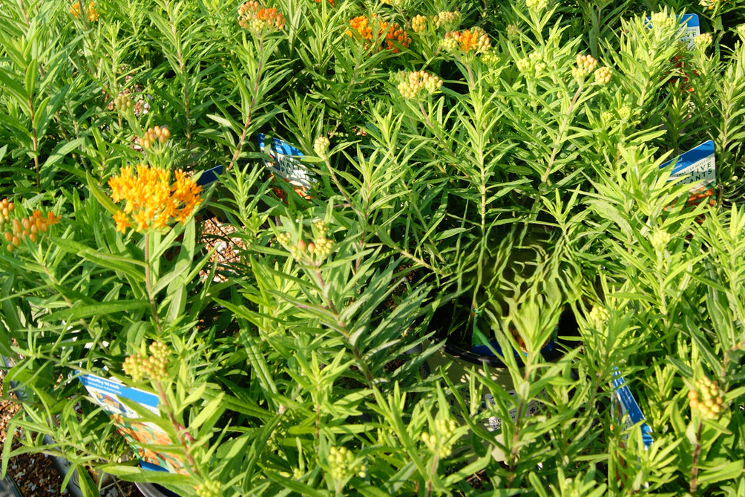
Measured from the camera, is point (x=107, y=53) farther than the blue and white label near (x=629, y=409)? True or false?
True.
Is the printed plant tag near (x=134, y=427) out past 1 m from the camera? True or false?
False.
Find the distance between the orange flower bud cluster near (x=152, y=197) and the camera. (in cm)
Approx. 55.3 cm.
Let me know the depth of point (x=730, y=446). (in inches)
Approx. 21.7 in.
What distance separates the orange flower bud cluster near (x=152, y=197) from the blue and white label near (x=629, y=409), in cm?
Approx. 34.4 cm.
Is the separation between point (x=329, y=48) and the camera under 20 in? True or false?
False.
